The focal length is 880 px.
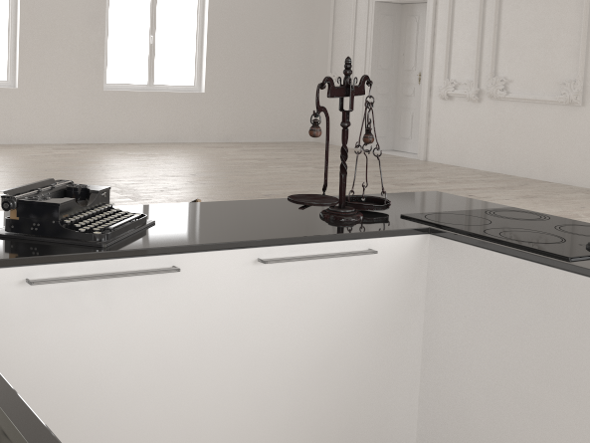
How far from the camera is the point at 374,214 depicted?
278 cm

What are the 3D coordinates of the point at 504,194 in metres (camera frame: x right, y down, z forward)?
(2.34, -0.31, 10.09)

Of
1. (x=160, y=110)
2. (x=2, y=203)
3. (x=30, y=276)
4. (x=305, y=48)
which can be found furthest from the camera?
(x=305, y=48)

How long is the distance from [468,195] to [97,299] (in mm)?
8147

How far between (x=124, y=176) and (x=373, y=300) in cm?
760

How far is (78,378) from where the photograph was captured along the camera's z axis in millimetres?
2056

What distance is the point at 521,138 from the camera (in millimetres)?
11846

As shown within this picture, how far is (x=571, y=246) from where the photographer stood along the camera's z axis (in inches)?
95.0

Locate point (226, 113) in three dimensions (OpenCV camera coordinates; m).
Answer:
(-1.14, -1.79, 14.56)

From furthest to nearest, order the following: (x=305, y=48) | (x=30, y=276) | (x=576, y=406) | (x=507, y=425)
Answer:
1. (x=305, y=48)
2. (x=507, y=425)
3. (x=576, y=406)
4. (x=30, y=276)

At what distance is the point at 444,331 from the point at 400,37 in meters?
12.4

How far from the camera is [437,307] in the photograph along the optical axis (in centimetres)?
261

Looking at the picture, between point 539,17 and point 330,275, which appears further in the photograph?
point 539,17

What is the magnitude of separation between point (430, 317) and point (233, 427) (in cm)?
68

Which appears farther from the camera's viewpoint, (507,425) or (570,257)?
(507,425)

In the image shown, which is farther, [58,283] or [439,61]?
[439,61]

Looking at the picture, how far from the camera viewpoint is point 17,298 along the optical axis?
1.93 m

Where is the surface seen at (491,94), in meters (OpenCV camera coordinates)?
(2.66, -1.74, 12.12)

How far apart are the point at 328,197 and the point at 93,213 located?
0.68 m

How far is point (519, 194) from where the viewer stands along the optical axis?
33.3 ft

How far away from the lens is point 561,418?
228 centimetres

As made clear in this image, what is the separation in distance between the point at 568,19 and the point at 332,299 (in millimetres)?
9654

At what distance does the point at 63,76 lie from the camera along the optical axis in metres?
12.8
